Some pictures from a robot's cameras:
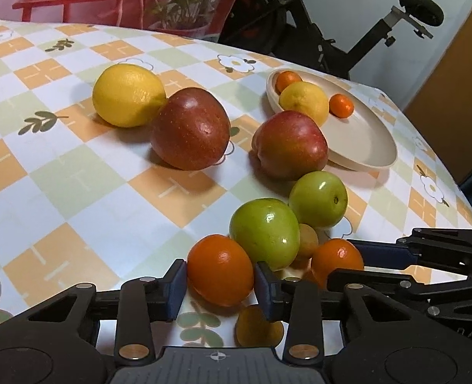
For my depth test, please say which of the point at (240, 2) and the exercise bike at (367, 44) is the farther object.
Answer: point at (240, 2)
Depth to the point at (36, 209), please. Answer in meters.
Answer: 0.163
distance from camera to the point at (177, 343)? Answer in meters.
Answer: 0.146
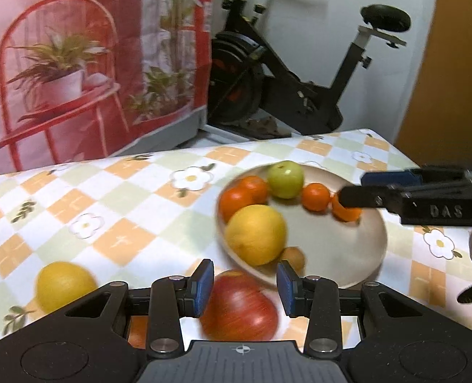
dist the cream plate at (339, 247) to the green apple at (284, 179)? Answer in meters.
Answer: 0.103
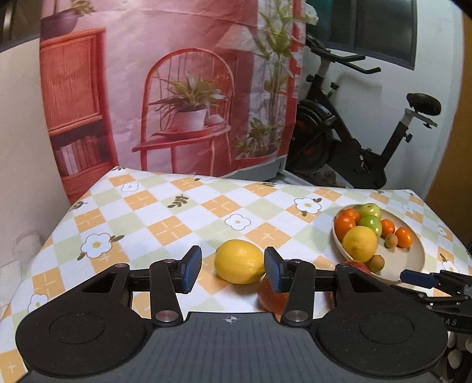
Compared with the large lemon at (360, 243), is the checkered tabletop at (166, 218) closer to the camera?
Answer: No.
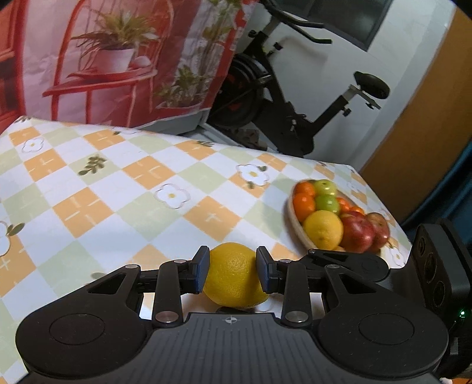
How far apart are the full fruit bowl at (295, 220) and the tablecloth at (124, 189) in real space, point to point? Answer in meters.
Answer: 0.227
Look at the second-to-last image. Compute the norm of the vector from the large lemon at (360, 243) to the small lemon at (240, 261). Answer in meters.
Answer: 0.175
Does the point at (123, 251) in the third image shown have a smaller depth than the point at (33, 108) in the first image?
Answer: No.
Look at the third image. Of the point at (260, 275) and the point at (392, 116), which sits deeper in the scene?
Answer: point at (392, 116)
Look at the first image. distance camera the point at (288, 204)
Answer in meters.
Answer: 0.227
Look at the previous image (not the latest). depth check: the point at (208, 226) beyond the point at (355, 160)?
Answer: No.
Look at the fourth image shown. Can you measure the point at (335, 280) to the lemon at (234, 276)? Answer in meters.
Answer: 0.084
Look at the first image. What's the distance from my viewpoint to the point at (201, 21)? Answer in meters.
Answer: 1.089
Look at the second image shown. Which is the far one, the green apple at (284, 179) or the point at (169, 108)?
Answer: point at (169, 108)
